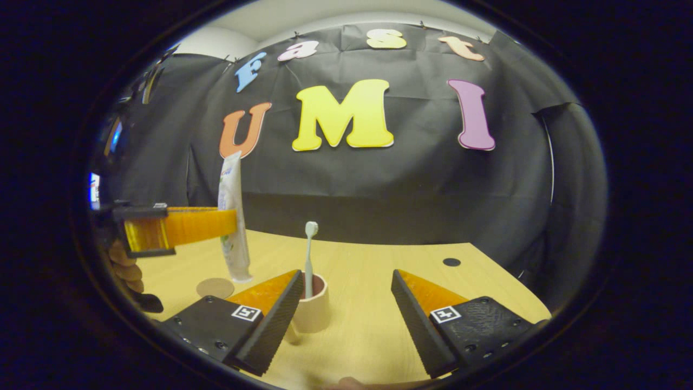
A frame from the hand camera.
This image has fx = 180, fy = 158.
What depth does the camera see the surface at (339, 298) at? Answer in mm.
It's 282 mm away.
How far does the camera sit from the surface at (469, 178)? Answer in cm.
Depth: 43.8 cm.
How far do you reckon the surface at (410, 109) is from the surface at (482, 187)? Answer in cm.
Best guess: 36.8 cm.
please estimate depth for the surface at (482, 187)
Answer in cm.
Approximately 43.0 cm.
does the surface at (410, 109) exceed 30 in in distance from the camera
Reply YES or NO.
NO
